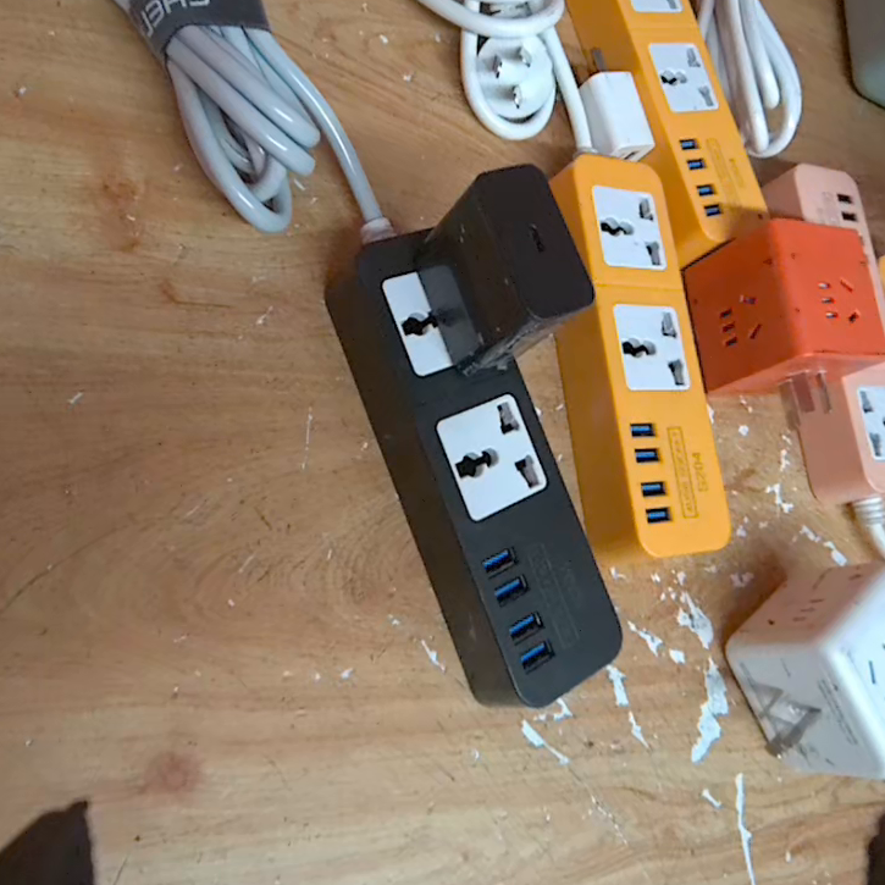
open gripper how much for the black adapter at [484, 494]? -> Around 0.054 m.
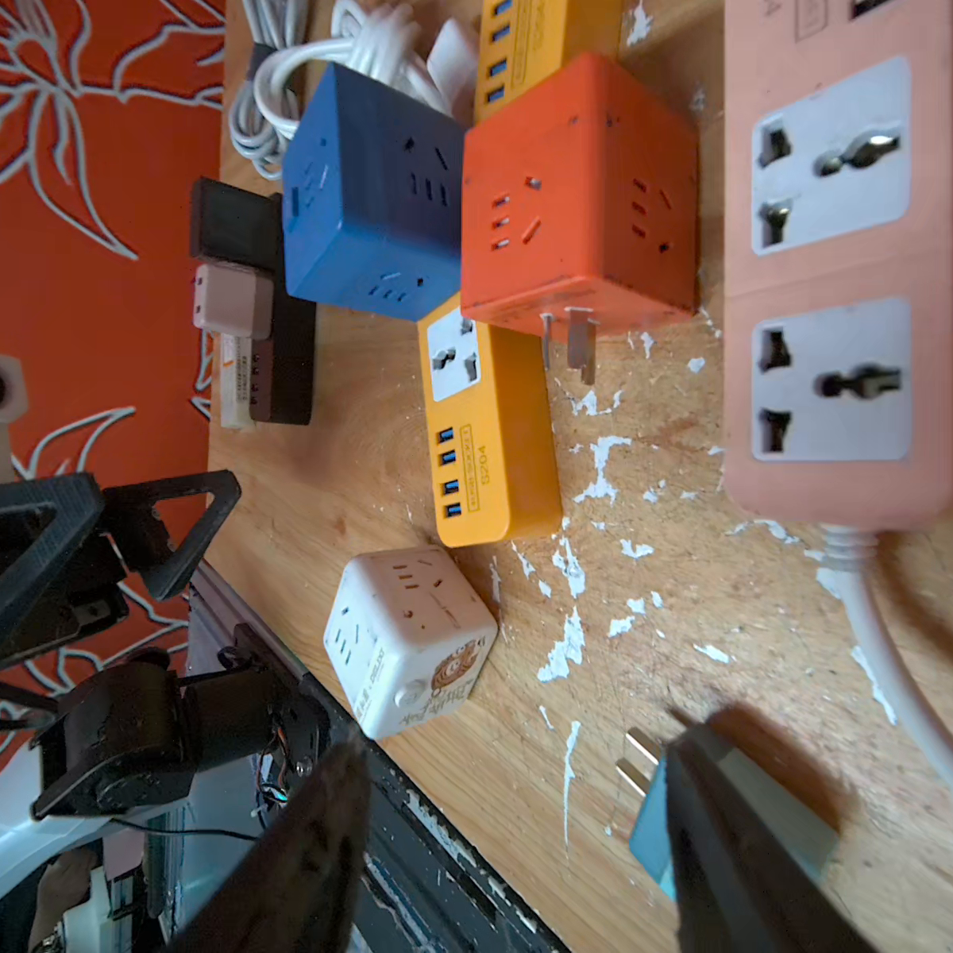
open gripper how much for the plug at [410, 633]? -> Around 0.074 m.
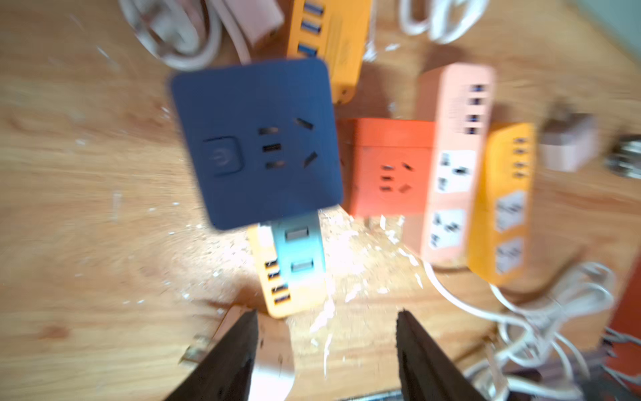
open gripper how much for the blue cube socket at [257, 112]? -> Around 0.058 m.
